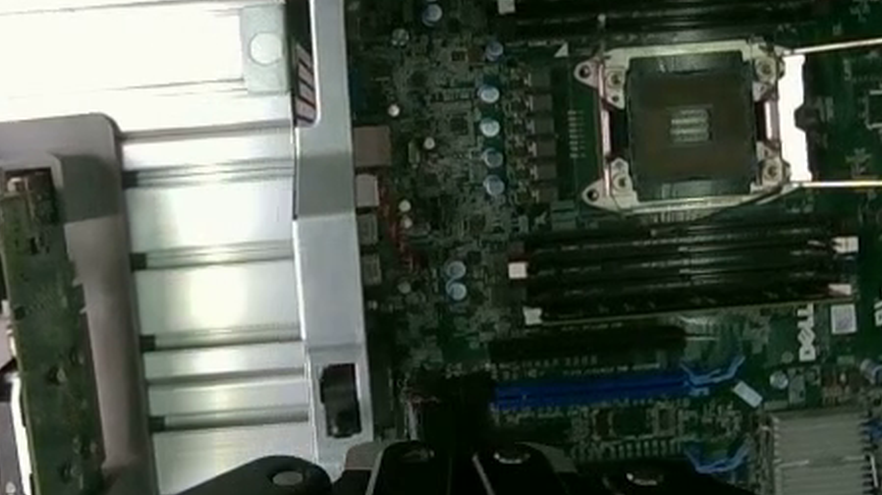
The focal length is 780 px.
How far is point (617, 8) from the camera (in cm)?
34.8
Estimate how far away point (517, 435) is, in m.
0.355
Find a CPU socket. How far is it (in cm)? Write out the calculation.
Location: (682, 118)
Endpoints: (599, 132), (764, 121)
Size in the image = sqrt((764 - 599)^2 + (132 - 121)^2) = 165 px
Real size ≈ 7.6 cm
Distance from the camera = focal length * real size / size in the image = 780 * 7.6 / 165 = 35.9 cm
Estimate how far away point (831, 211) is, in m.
0.354
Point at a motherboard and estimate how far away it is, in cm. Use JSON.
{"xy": [676, 199], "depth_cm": 35.1}
